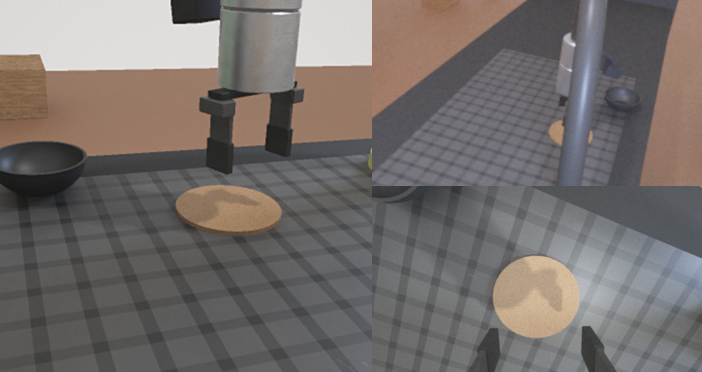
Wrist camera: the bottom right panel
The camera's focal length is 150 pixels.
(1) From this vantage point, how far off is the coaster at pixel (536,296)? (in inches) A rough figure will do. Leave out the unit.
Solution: 7
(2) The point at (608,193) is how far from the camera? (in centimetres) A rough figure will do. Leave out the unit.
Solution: 15
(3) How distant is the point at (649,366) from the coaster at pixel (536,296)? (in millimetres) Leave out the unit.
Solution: 182
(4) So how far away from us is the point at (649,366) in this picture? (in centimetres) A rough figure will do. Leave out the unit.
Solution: 20
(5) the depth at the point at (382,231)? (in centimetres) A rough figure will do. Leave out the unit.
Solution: 16
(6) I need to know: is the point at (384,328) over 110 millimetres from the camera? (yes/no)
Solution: Yes.
